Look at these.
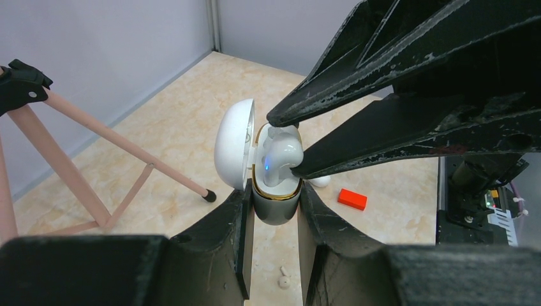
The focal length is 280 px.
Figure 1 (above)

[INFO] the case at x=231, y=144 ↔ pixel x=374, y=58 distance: 6.4 cm.
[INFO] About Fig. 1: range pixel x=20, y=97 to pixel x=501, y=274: 35.4 cm.
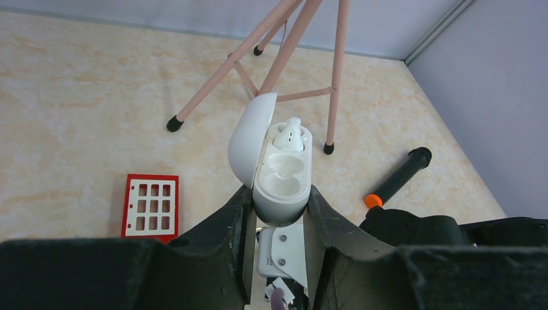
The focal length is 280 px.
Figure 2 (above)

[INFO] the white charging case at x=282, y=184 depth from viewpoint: 11.6 cm.
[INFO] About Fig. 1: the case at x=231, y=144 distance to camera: 11.1 cm.
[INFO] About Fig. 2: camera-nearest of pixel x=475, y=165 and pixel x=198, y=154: Pixel x=198, y=154.
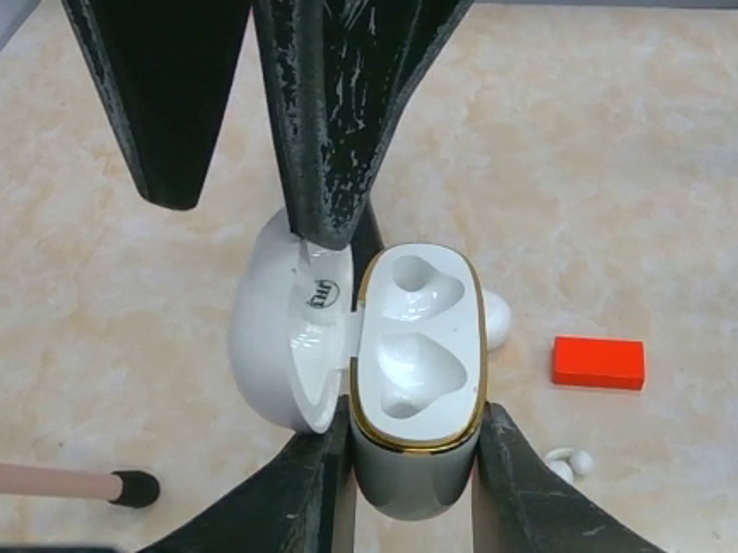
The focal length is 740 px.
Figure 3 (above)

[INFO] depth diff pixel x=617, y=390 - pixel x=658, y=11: -23.0 cm.
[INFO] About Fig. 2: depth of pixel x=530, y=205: 73.1 cm.
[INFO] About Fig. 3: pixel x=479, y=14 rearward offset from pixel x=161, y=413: 22.7 cm.
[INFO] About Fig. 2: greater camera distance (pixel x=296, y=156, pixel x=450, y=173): Pixel x=450, y=173.
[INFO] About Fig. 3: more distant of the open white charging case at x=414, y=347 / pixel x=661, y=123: Pixel x=661, y=123.
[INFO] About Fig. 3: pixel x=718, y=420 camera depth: 39.0 cm.
